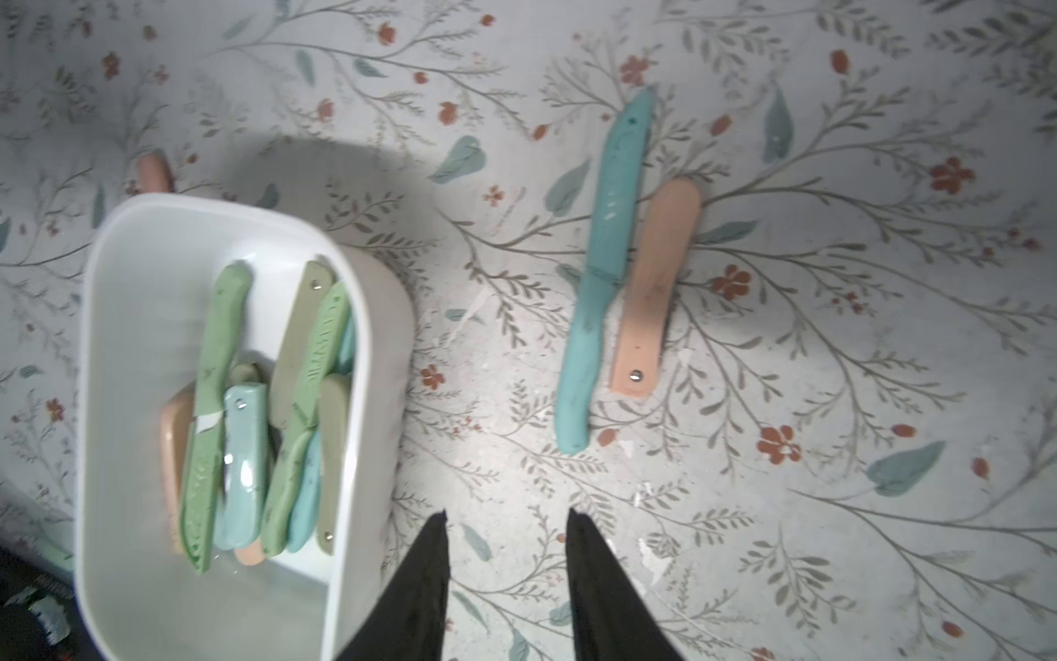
gripper aperture needed for the peach folding knife at pixel (653,287)?
Answer: I'd say 22 millimeters.
Estimate how far from the lens the teal knife at pixel (606,269) is.
Answer: Maybe 185 millimeters.
